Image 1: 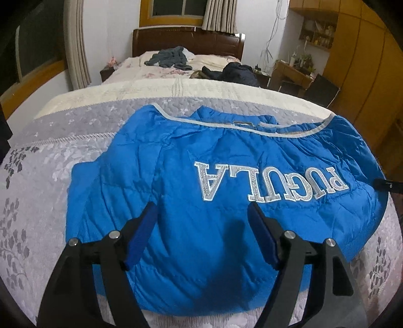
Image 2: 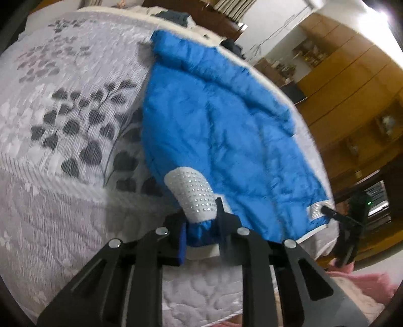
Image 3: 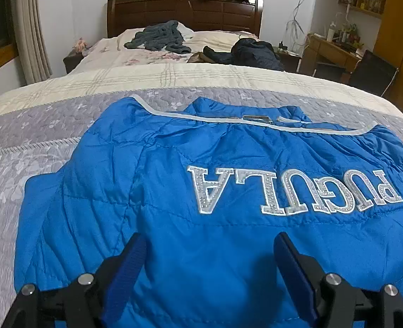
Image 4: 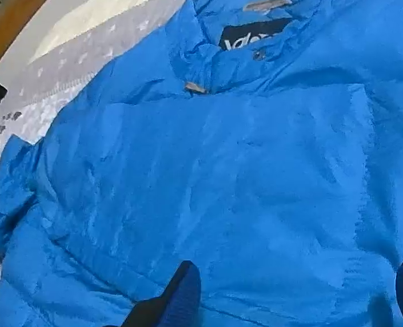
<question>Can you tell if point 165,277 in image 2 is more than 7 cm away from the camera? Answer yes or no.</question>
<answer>Yes.</answer>
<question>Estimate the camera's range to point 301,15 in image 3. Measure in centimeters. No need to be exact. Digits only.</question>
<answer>213</answer>
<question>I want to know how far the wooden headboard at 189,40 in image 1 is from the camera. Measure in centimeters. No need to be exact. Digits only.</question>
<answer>182</answer>
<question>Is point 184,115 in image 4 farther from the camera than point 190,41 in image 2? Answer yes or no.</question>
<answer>No.</answer>
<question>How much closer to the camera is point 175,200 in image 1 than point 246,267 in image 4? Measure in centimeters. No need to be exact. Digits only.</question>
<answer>2</answer>
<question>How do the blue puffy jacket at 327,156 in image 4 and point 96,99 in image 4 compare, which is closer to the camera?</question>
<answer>blue puffy jacket at 327,156 in image 4</answer>
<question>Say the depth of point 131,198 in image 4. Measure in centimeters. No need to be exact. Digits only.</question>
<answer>23</answer>
